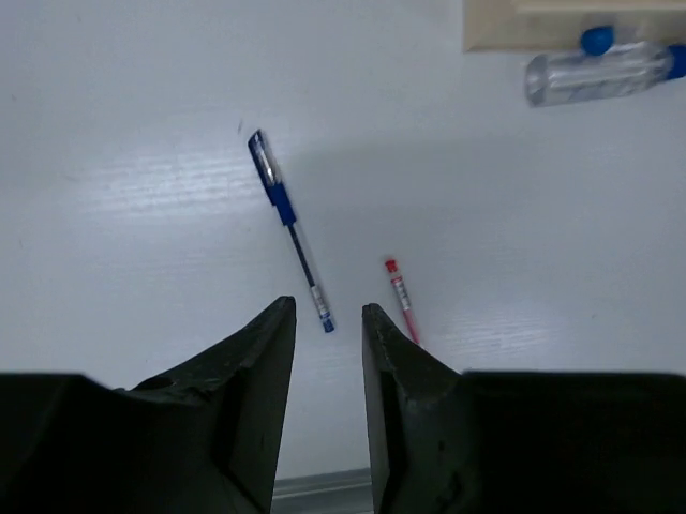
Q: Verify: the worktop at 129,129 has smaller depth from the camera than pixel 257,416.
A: No.
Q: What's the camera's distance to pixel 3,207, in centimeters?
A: Approximately 27.7 cm.
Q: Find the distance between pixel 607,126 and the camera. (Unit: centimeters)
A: Approximately 30.9 cm.
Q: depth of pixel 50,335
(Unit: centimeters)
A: Approximately 29.6 cm.
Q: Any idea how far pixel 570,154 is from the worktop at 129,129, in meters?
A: Approximately 0.312 m.
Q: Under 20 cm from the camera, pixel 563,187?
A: No.
